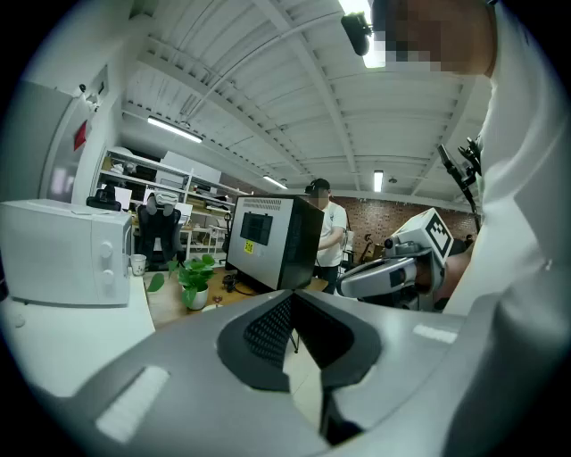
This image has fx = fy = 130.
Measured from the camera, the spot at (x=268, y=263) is 0.6 m away.
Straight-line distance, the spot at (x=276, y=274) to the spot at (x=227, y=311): 0.5 m.
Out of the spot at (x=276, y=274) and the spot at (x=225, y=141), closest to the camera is the spot at (x=276, y=274).
